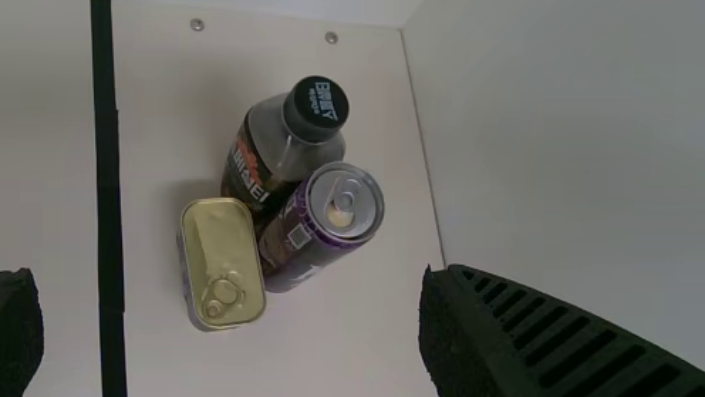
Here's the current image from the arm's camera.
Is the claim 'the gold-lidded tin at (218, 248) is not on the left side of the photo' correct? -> No
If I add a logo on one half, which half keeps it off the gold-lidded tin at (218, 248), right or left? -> Right
